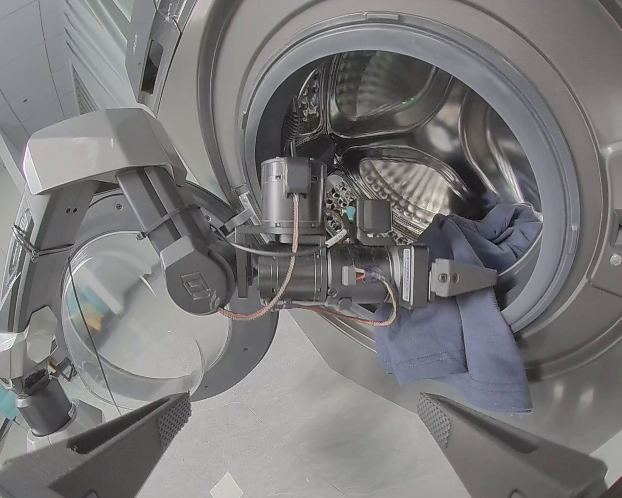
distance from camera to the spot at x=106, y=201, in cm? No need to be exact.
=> 27 centimeters.
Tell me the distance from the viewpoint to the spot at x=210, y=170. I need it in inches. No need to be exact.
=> 13 inches.
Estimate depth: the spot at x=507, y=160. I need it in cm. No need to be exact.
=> 32 centimeters.
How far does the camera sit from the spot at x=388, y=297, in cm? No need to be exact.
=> 21 centimeters.
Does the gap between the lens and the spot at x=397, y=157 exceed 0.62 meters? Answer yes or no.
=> No.
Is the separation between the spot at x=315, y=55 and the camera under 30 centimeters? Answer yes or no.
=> Yes.
